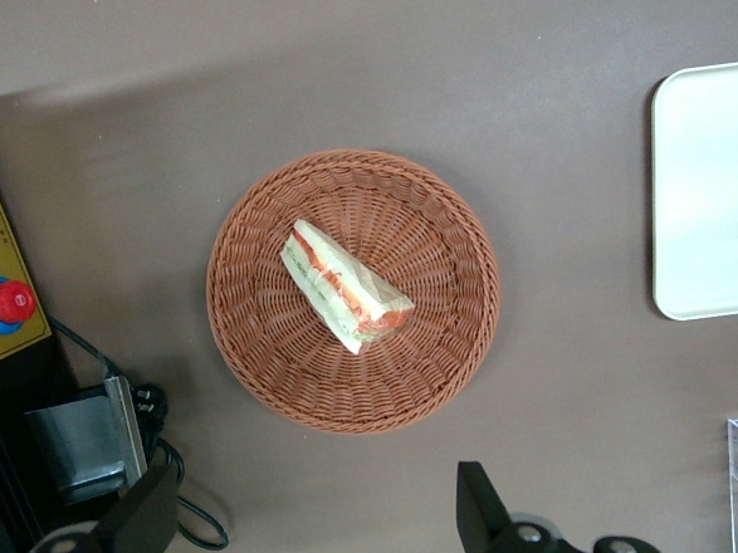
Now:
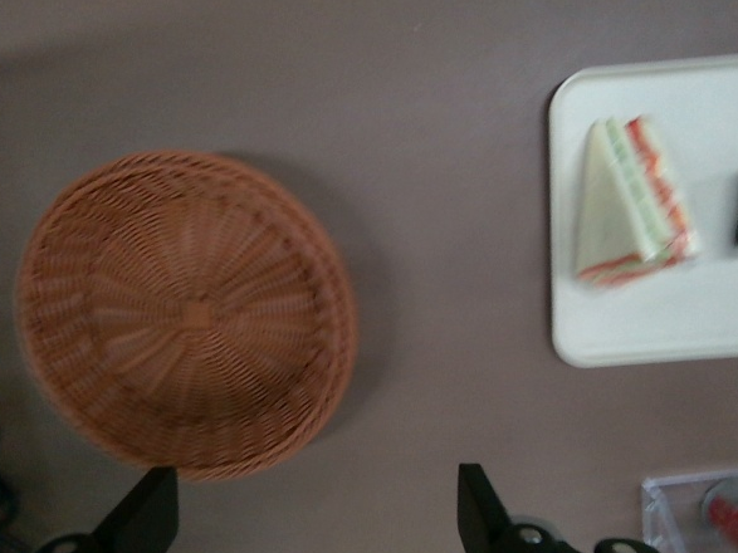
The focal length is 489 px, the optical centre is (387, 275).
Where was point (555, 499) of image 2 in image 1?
[653, 438]
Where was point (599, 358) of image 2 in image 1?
[692, 314]
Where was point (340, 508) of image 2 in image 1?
[468, 456]
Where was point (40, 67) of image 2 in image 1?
[215, 82]
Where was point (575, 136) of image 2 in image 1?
[674, 127]
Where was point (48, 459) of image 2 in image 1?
[212, 426]
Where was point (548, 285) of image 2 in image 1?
[649, 253]
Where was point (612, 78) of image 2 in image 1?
[705, 74]
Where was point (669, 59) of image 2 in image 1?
out of view
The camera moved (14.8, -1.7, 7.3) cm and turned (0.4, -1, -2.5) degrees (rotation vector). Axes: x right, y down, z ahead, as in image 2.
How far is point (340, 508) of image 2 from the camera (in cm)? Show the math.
Match in image 1: (468, 456)
Lens distortion: small
Corrected for the turn = (468, 456) rotated by (-0.4, 1, 2.5) degrees = (469, 464)
Parallax in x = 469 − 340 = 129 px
Pixels from centre = 469 − 387 = 82 px
Depth = (focal length × move right − pixels from centre × move ahead) ÷ parallax = (489 × 14.8 − 82 × 7.3) ÷ 129 = (7237.2 − 598.6) ÷ 129 = 6638.6 ÷ 129 = 51.5 cm
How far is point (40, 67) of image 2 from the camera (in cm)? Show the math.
Match in image 1: (215, 82)
Lens distortion: small
Corrected for the turn = (215, 82) rotated by (-0.4, 1, 2.5) degrees = (233, 80)
Parallax in x = 233 − 40 = 193 px
Pixels from centre = 233 − 387 = -154 px
Depth = (focal length × move right − pixels from centre × move ahead) ÷ parallax = (489 × 14.8 − (-154) × 7.3) ÷ 193 = (7237.2 − (-1124.2)) ÷ 193 = 8361.4 ÷ 193 = 43.3 cm
